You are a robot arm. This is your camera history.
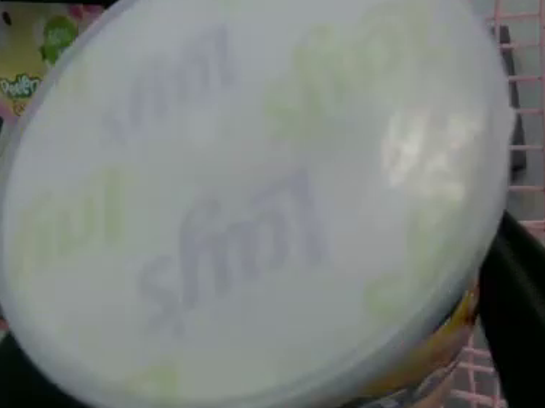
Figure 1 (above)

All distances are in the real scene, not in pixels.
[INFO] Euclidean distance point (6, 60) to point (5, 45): 1 cm
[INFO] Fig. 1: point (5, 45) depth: 31 cm
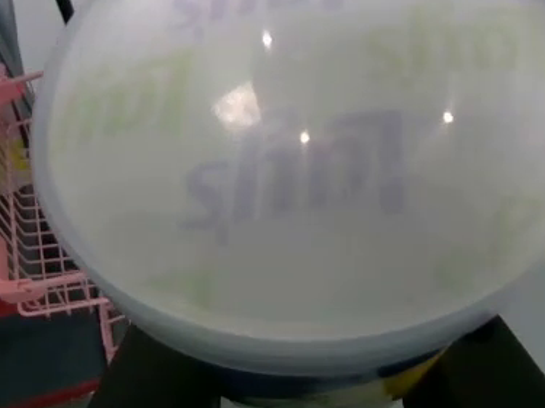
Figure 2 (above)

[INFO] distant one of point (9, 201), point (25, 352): Point (25, 352)
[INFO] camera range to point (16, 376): 99 cm
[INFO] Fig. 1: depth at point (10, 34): 30 cm
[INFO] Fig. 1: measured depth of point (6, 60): 31 cm
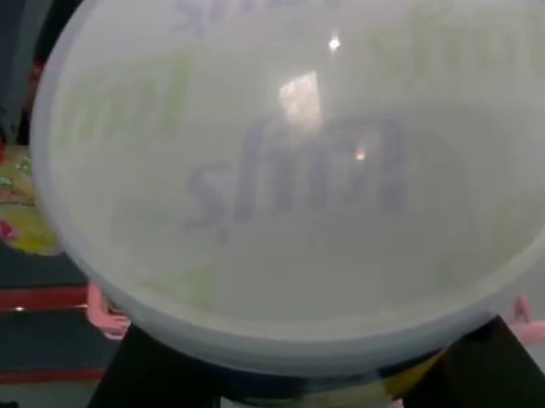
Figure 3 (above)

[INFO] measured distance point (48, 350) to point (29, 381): 10 cm
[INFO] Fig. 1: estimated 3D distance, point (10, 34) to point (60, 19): 5 cm
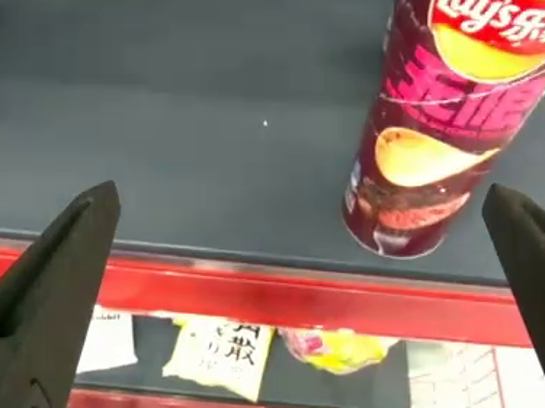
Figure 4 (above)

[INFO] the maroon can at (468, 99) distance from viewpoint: 18 cm
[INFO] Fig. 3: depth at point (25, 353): 103 cm
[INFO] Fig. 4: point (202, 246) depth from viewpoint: 28 cm
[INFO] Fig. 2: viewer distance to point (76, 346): 102 cm
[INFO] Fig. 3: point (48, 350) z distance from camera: 104 cm
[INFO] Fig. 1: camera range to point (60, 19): 27 cm
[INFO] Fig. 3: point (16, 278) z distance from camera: 71 cm
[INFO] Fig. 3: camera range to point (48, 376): 106 cm
